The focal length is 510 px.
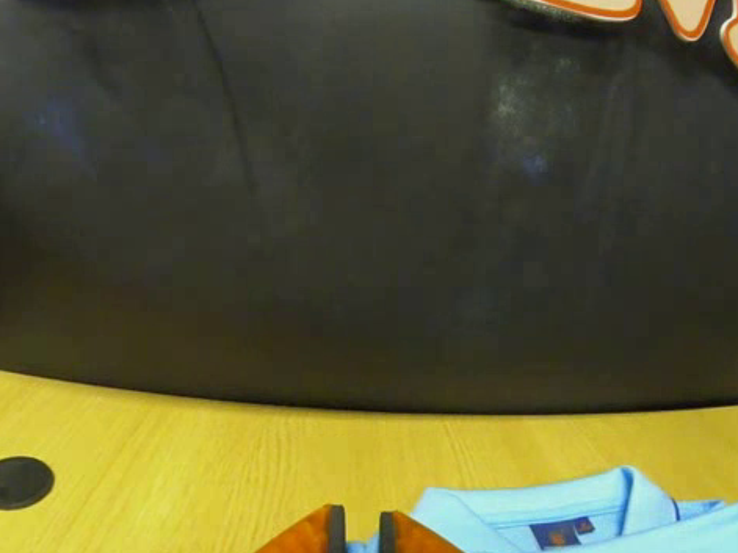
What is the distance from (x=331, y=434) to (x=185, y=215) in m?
0.186

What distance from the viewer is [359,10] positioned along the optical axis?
25.7cm

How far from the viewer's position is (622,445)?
1.029ft

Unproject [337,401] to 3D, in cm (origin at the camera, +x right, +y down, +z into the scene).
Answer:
(-2.2, 9.9, 33.7)

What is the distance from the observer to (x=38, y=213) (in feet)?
0.915

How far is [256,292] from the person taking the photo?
0.305m

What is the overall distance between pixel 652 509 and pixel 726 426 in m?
0.172

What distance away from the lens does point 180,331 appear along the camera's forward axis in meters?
0.312

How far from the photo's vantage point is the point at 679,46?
26.6 centimetres

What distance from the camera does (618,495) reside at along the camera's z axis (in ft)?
0.816

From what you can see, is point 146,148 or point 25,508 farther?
point 146,148

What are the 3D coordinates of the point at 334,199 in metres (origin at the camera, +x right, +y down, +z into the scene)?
(-0.020, -0.051, 0.290)

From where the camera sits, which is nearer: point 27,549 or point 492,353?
point 27,549

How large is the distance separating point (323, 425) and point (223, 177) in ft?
0.638

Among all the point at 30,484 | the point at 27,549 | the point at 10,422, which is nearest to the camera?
the point at 27,549

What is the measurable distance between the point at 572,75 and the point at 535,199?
9.5cm

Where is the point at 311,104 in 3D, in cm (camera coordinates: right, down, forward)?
(-3.3, -11.3, 27.2)

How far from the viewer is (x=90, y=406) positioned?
309 mm

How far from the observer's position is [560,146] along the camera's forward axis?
28.5 centimetres

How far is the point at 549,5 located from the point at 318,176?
0.192 m

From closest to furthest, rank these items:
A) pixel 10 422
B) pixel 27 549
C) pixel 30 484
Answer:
pixel 27 549 → pixel 30 484 → pixel 10 422

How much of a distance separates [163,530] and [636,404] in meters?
0.357
